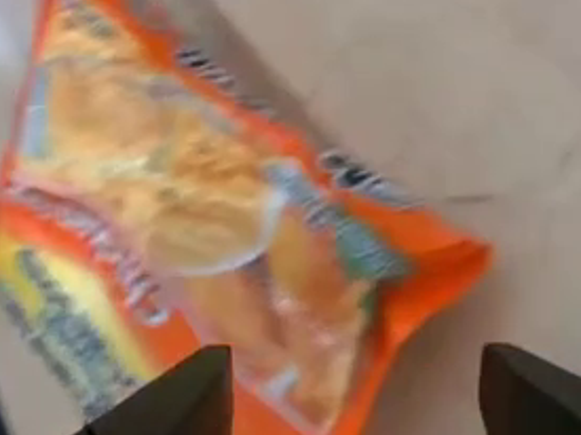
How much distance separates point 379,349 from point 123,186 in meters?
0.074

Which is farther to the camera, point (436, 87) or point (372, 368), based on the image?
point (436, 87)

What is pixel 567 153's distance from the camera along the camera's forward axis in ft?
0.438

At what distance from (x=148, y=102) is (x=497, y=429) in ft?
0.353

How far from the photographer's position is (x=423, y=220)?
0.431 ft

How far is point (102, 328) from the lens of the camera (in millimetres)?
174

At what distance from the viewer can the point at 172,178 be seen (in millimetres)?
156

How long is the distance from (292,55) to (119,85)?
0.045 m

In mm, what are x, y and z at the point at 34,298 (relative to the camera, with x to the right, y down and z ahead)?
(-73, 23, 193)

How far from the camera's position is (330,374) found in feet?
0.448

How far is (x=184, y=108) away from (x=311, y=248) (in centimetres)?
4.7

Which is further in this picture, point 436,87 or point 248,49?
point 248,49

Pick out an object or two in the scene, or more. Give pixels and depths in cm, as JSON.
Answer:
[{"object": "orange snack bag", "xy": [199, 269], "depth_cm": 15.3}]

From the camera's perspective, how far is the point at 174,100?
0.159 m

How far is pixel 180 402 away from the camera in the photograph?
8.0cm

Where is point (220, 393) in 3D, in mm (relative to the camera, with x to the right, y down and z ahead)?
(-9, 24, 91)

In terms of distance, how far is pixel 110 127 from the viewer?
167 millimetres

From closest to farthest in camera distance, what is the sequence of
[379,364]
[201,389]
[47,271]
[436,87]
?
1. [201,389]
2. [379,364]
3. [436,87]
4. [47,271]
